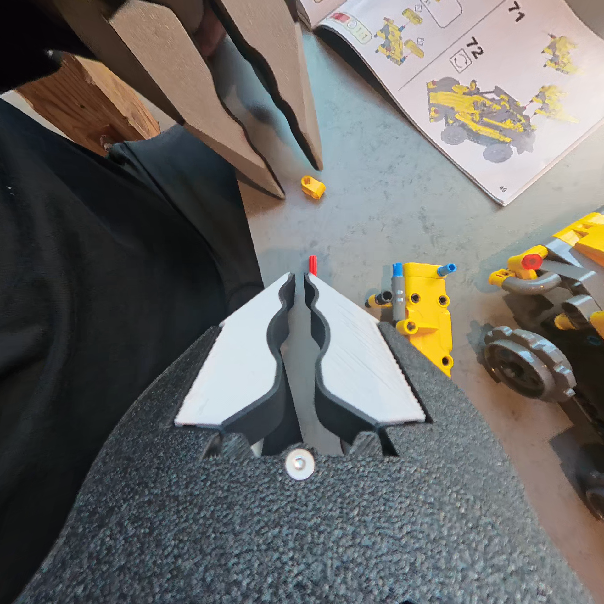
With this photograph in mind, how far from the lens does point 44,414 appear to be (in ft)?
0.400

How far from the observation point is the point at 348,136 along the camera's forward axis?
171 millimetres

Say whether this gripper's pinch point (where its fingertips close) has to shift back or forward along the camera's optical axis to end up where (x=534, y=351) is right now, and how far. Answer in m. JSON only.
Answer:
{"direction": "back", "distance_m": 0.039}

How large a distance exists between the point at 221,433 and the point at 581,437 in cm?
19.2

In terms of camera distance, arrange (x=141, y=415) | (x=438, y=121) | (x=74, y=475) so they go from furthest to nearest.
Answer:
(x=438, y=121), (x=74, y=475), (x=141, y=415)

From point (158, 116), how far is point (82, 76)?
0.404 meters

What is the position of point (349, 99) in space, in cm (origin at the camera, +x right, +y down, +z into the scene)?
(3.2, -13.9, 17.4)

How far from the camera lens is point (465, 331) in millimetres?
149

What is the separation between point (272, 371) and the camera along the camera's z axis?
0.077 metres

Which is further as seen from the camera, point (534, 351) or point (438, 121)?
point (438, 121)

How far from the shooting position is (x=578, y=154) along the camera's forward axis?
0.517ft

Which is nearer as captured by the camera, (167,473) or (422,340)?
(167,473)

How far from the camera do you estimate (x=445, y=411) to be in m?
0.066

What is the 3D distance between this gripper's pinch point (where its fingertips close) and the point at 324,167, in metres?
0.079

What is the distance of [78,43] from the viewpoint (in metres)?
0.209

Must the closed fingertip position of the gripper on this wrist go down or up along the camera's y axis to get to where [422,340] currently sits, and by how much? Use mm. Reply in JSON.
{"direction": "down", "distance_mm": 34}

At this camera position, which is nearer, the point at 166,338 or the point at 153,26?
the point at 153,26

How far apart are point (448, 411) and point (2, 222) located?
20.0 centimetres

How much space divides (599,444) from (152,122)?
1.278 m

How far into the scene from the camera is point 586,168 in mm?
156

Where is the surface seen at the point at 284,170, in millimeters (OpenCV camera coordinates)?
(-12, -89, 171)

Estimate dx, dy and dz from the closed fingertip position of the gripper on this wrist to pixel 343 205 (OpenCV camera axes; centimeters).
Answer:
(2.7, -4.9, 1.2)

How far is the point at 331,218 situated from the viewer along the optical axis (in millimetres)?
165

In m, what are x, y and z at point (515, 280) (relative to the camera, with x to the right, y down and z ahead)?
(0.106, -0.011, 0.126)

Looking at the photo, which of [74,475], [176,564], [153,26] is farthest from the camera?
[74,475]

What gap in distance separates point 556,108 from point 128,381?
31.8 cm

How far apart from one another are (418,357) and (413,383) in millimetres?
12
